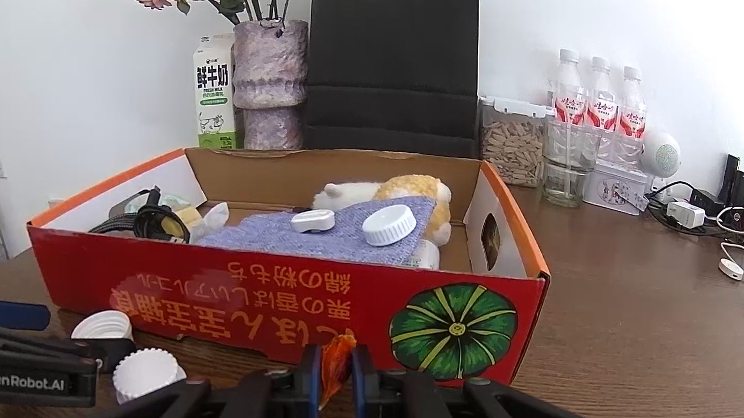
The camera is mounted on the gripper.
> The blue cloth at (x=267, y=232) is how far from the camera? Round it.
Depth: 10 in.
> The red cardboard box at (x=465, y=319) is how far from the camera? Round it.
Depth: 6 in.
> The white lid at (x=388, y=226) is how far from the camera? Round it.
Depth: 8 in.
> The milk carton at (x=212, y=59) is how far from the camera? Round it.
Depth: 23 in.
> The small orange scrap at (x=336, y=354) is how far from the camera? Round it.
Depth: 5 in.
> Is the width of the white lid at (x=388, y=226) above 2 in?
No
